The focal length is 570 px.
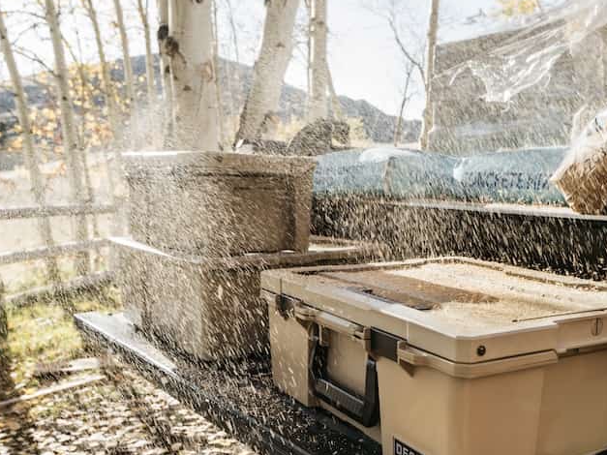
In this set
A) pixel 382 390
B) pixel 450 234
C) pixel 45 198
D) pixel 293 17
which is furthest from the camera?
pixel 45 198

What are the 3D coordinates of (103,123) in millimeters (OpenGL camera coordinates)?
(-6368, 3349, -19043)

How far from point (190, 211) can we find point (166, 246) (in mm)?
298

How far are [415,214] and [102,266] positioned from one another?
30.7ft

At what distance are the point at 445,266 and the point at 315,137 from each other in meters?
2.33

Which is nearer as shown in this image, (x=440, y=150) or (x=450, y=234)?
(x=450, y=234)

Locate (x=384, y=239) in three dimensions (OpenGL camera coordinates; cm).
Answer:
(40, -6, -276)

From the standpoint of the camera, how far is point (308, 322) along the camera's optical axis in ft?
5.50

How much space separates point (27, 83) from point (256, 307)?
50.1ft

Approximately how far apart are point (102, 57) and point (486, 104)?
10.2 m

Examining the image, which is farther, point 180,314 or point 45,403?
point 45,403

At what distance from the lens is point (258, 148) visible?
12.3 feet

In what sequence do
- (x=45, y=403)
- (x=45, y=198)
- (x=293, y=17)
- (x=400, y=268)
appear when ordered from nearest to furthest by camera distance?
(x=400, y=268), (x=45, y=403), (x=293, y=17), (x=45, y=198)

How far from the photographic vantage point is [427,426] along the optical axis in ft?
3.89

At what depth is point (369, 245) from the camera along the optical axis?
8.50ft

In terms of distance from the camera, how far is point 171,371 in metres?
2.04

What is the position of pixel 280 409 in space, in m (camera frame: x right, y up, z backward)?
(-0.06, -0.54, -1.69)

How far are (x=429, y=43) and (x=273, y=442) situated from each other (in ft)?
41.7

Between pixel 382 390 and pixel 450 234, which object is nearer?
pixel 382 390

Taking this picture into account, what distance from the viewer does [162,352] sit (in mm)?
2271

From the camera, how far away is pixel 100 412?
381 cm

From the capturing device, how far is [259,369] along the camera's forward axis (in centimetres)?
207

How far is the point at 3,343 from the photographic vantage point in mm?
5652
